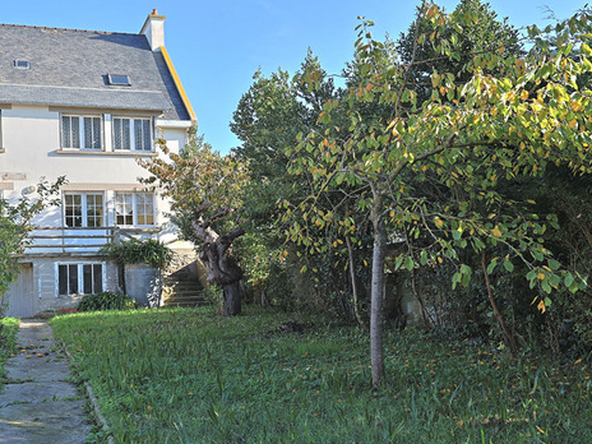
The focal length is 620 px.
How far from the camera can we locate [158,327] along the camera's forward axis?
12964 mm

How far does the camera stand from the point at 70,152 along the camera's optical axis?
2210 cm

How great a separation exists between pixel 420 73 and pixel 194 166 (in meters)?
9.03

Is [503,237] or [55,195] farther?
[55,195]

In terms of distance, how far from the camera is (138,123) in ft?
75.4

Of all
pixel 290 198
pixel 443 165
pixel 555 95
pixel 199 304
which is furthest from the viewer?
pixel 199 304

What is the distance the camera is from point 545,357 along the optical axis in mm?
6976

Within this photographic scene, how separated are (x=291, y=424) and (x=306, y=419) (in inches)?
6.3

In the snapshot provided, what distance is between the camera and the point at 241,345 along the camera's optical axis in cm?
954

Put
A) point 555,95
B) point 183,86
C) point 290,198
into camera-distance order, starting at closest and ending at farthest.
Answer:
point 555,95
point 290,198
point 183,86

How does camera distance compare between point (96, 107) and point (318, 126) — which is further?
point (96, 107)

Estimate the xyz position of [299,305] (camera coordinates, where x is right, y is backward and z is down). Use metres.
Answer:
(0.07, -13.78, 1.87)

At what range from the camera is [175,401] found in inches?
238

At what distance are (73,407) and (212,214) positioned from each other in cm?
1000

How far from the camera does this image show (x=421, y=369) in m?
7.00

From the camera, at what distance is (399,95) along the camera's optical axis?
5.81m

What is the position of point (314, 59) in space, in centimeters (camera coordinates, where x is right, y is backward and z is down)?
(51, -1696, -442)

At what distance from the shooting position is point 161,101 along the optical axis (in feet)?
75.6

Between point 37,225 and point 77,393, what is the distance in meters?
16.0

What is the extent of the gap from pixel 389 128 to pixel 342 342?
5133mm

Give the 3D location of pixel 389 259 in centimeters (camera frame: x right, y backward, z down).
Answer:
(159, -1042, 64)

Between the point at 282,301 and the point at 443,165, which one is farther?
the point at 282,301

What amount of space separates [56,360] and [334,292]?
5.11 metres
